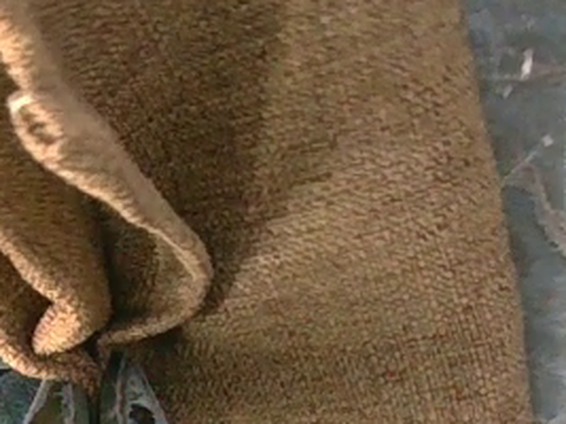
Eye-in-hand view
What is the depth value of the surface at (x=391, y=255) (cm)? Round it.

~13 centimetres

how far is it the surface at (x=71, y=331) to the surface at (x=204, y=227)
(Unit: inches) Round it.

~1 inch

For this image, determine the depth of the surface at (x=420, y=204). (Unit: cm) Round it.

~13 centimetres

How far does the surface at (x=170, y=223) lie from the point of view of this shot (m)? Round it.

~0.12 metres

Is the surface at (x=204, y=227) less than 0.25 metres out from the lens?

yes

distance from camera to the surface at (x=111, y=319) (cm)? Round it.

~13 centimetres

